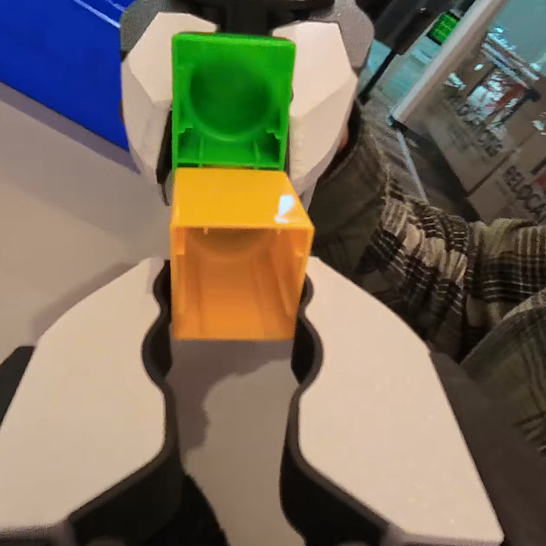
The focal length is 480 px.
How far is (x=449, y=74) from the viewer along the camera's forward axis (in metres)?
4.22

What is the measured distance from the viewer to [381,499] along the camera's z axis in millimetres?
66

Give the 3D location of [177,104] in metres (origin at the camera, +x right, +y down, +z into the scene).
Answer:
(-0.025, -0.044, 0.127)

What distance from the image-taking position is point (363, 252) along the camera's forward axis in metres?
0.36

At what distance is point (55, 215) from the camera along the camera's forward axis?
342mm

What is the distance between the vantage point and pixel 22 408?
75mm

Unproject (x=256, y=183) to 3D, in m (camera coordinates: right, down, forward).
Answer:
(-0.005, -0.022, 0.123)

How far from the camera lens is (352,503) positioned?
0.215 ft

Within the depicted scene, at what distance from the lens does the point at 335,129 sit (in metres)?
0.15

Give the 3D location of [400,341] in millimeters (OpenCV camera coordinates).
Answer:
(25, 14, 98)

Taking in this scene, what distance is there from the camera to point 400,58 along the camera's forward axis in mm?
4977

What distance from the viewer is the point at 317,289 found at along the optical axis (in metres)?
0.11
